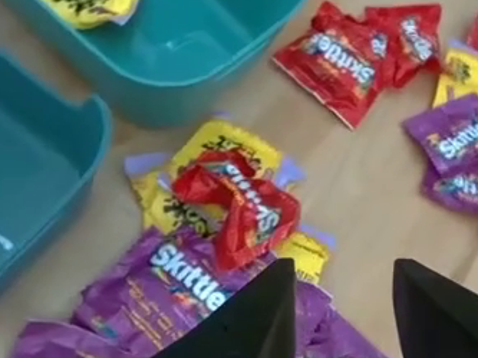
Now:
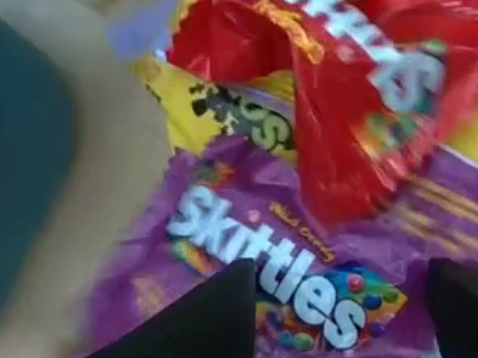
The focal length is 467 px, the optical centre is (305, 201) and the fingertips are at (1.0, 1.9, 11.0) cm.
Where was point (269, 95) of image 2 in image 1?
[205, 212]
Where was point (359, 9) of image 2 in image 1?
[251, 190]
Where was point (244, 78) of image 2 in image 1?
[195, 202]
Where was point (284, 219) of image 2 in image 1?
[206, 266]
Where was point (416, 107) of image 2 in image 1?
[267, 231]
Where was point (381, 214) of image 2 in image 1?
[245, 271]
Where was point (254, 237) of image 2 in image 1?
[193, 271]
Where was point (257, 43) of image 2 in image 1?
[210, 191]
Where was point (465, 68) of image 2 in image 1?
[286, 221]
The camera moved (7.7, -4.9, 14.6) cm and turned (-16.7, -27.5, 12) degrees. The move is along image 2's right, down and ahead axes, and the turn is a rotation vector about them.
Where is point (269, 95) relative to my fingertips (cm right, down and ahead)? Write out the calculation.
In image 1: (205, 212)
Lens distortion: small
With the camera's turn undone = (205, 212) rotated by (16.7, 27.5, -12) degrees = (424, 67)
Shift in x = 424 - 269 = 155 px
Pixels from centre = 424 - 305 = 119 px
Depth = (focal length × move right - pixels from centre × move ahead) / shift = (467 × 7.7 - 119 × 14.6) / 155 = (3595.9 - 1737.4) / 155 = 1858.5 / 155 = 12.0 cm
Right of the camera = (x - centre x) × depth / focal length = (269 - 305) × 12.0 / 467 = -0.9 cm
Down from the camera = (y - centre y) × depth / focal length = (95 - 201) × 12.0 / 467 = -2.7 cm
Offset = (right, down, depth) - fingertips = (-0.9, -2.7, 12.0) - (1.0, 1.9, 11.0) = (-1.9, -4.6, 1.0) cm
Would the fingertips close on that exact spot? no
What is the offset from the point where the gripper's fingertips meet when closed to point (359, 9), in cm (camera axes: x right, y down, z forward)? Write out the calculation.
In image 1: (251, 190)
Lens distortion: small
With the camera's turn undone = (251, 190) rotated by (16.7, 27.5, -12) degrees = (469, 29)
Shift in x = 469 - 359 = 110 px
Pixels from centre = 469 - 305 = 164 px
Depth = (focal length × move right - pixels from centre × move ahead) / shift = (467 × 7.7 - 164 × 14.6) / 110 = (3595.9 - 2394.4) / 110 = 1201.5 / 110 = 10.9 cm
Right of the camera = (x - centre x) × depth / focal length = (359 - 305) × 10.9 / 467 = 1.3 cm
Down from the camera = (y - centre y) × depth / focal length = (9 - 201) × 10.9 / 467 = -4.5 cm
Offset = (right, down, depth) - fingertips = (1.3, -4.5, 10.9) - (1.0, 1.9, 11.0) = (0.3, -6.4, -0.1) cm
Would the fingertips close on that exact spot? no
